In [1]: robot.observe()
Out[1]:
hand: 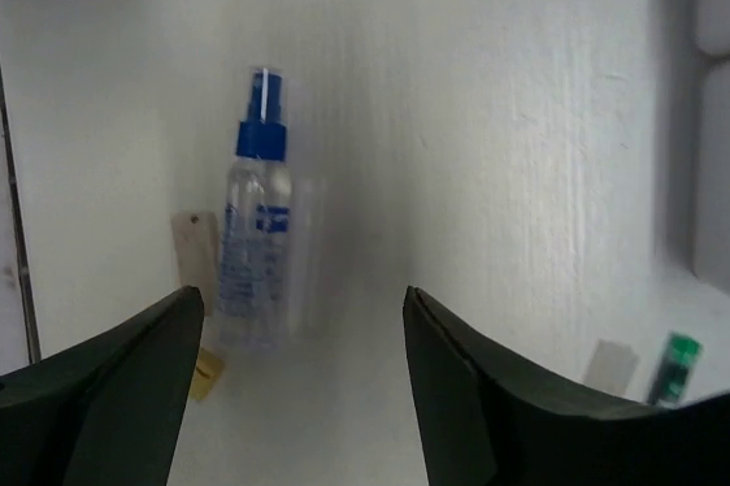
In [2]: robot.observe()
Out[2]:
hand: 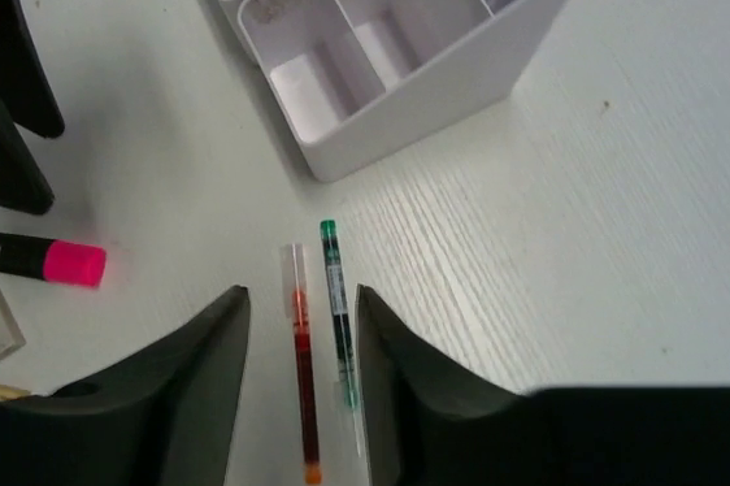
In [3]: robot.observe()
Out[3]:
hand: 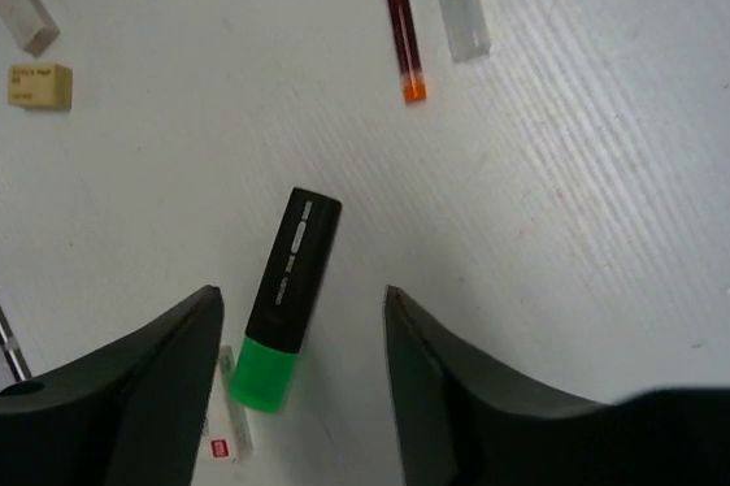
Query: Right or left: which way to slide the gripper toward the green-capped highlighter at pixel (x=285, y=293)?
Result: left
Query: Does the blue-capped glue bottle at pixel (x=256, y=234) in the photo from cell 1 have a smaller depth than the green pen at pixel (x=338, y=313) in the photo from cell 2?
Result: yep
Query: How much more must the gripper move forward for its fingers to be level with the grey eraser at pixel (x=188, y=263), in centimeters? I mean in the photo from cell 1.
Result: roughly 7.4 cm
